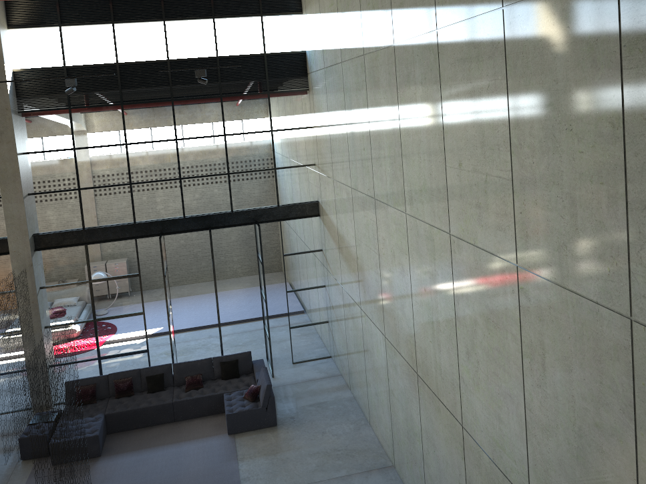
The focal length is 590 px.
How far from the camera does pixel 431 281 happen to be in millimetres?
7512

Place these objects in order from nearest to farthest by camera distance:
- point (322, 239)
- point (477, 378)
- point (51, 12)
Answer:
point (477, 378) < point (51, 12) < point (322, 239)

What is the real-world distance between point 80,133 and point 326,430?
26.0 ft

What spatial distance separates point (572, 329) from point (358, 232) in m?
6.15

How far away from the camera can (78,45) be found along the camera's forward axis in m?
12.0

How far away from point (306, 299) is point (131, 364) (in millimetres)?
4218

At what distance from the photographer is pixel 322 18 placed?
1113 centimetres

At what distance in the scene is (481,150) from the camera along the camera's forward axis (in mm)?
5657

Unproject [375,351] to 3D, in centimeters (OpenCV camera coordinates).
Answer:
(92, 188, 1062)

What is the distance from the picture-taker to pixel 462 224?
635 cm

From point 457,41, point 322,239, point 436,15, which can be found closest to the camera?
point 457,41

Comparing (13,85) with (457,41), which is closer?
(457,41)

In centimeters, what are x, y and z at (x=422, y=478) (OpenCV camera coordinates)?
(142, 334, 904)

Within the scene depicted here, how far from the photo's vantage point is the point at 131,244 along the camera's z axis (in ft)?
43.3

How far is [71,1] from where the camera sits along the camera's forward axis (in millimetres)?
11816

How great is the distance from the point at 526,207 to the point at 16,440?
1146cm

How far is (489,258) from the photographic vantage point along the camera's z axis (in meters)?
5.88

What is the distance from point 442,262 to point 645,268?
331cm

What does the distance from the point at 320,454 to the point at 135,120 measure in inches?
304

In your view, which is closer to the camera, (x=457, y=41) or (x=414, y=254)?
(x=457, y=41)

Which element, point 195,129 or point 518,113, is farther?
point 195,129

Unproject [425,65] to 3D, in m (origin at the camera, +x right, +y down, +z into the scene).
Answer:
(1.20, -2.05, 6.61)

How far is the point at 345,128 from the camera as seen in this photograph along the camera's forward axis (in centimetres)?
1059
